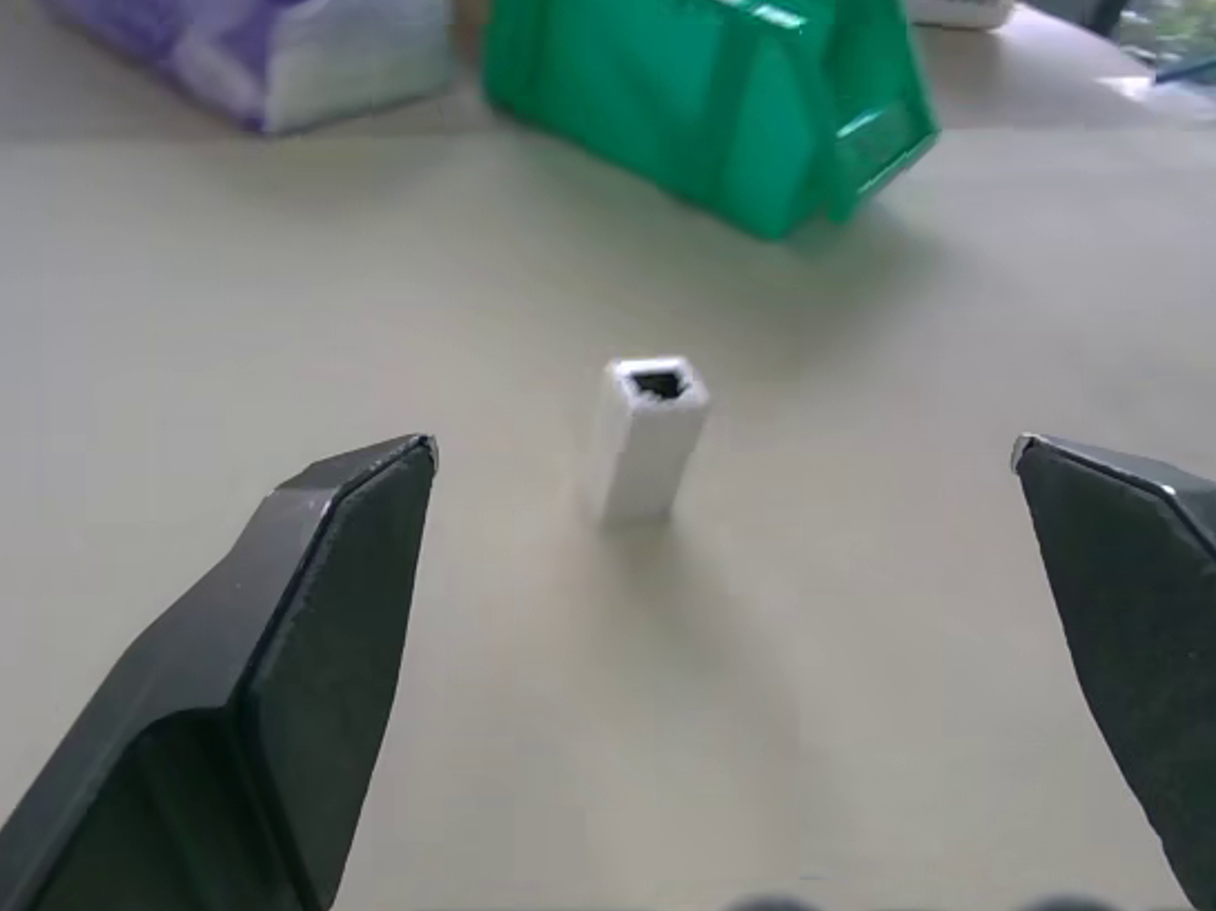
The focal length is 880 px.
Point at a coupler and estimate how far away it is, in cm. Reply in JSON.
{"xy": [653, 442], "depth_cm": 19.0}
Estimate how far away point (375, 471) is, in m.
0.088
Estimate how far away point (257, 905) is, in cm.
6.6
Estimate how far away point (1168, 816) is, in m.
0.076
